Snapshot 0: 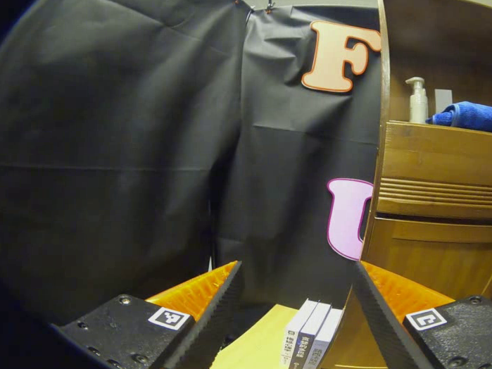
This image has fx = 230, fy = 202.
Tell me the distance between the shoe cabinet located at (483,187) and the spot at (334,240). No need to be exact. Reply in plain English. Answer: It's about 48 cm.
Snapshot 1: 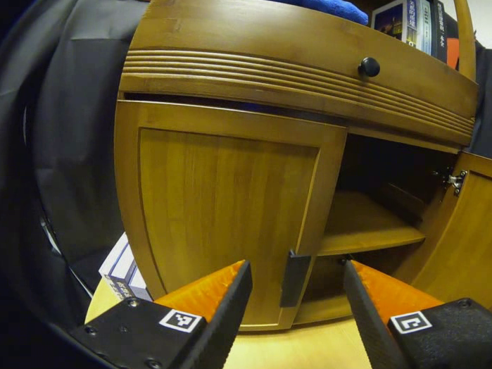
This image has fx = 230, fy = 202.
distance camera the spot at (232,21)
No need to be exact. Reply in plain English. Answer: The depth is 18 cm.
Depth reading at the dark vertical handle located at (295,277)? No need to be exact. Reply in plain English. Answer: The dark vertical handle located at (295,277) sits about 32 cm away.
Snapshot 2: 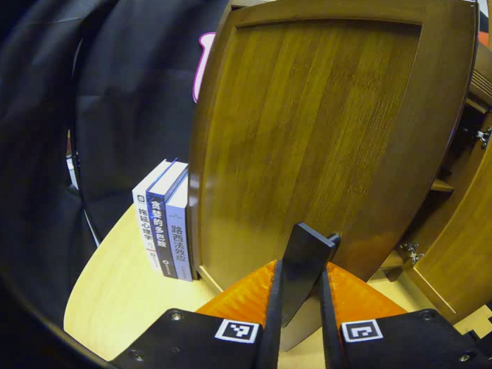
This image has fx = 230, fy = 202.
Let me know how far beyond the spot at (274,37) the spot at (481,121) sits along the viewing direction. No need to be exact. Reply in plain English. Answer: About 9 cm.
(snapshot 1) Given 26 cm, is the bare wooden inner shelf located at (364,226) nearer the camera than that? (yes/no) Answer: No
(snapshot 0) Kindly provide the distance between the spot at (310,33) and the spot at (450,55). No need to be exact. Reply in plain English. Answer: approx 51 cm
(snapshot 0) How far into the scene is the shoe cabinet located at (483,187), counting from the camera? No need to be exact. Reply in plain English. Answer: The depth is 18 cm.
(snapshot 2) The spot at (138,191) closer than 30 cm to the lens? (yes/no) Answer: No
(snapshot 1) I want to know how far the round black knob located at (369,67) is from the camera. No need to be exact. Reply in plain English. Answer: It's 19 cm away.
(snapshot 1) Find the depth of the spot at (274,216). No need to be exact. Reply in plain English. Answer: About 28 cm.
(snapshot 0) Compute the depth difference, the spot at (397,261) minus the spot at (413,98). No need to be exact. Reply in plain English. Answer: About -15 cm.
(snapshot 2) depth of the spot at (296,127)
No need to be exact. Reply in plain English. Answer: It's about 15 cm away.
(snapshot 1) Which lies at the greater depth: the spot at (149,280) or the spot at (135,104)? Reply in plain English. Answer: The spot at (149,280) is more distant.
